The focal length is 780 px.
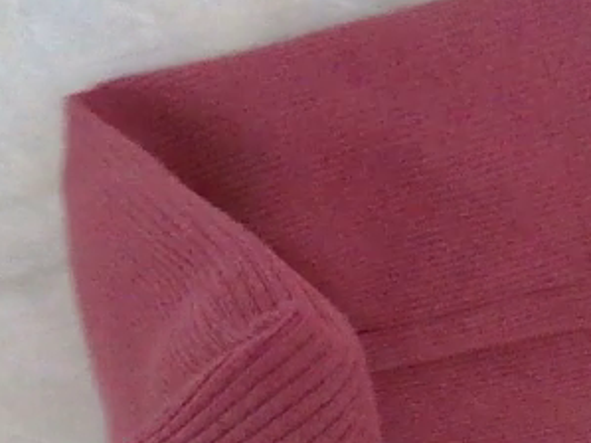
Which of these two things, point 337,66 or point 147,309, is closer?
point 147,309

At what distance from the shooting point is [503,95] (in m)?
0.158

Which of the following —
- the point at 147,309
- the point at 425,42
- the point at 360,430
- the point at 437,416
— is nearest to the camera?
the point at 360,430

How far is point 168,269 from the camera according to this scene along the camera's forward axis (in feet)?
0.394

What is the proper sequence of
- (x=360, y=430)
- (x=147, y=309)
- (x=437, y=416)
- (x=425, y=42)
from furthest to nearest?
(x=437, y=416) > (x=425, y=42) > (x=147, y=309) > (x=360, y=430)

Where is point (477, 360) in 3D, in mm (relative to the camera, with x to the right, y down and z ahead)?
(41, 32, 173)

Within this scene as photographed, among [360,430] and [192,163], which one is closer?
[360,430]

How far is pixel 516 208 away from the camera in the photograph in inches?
6.41

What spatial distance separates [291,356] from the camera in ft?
0.247

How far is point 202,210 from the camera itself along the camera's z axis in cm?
12.3

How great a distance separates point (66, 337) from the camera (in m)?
0.176

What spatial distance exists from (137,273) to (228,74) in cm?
5.0

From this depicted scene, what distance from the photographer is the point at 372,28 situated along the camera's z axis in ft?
0.510

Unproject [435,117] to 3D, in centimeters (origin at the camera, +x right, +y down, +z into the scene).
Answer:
(2.8, -2.0, 15.9)

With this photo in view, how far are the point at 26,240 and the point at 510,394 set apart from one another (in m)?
0.114

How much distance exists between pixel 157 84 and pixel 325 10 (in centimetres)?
3.6

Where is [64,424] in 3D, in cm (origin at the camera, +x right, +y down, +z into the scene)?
(-5.5, 4.9, 18.2)

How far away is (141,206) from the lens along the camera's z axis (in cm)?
13.1

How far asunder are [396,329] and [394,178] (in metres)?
0.033

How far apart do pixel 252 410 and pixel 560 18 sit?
115mm

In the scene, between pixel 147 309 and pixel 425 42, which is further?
pixel 425 42

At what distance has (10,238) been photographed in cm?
17.0
